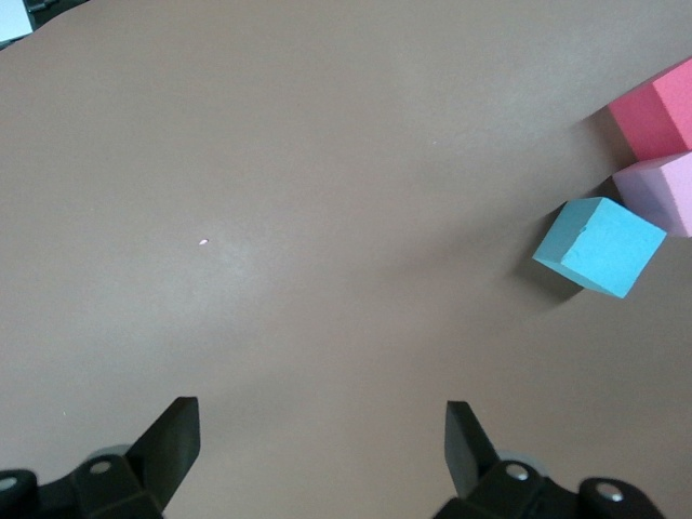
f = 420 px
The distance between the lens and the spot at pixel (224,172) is 394 millimetres.
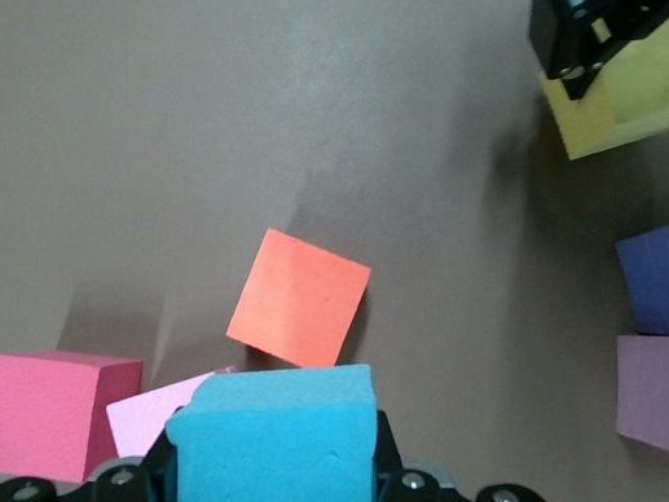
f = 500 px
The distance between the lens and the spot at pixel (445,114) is 339 millimetres.
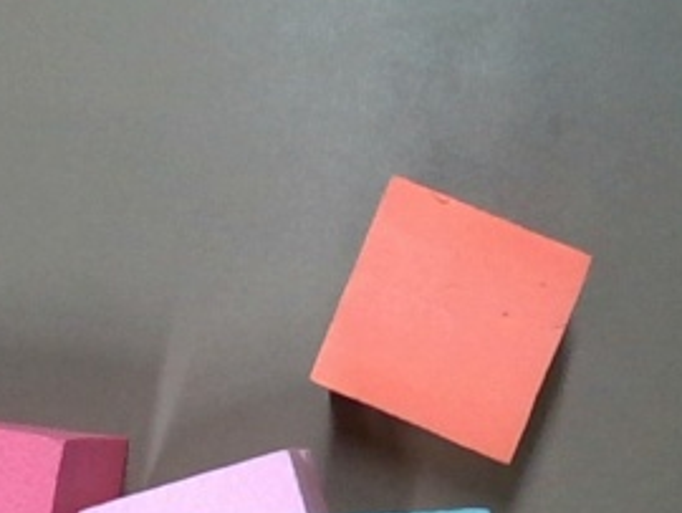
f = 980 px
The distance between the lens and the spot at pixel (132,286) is 335 millimetres.
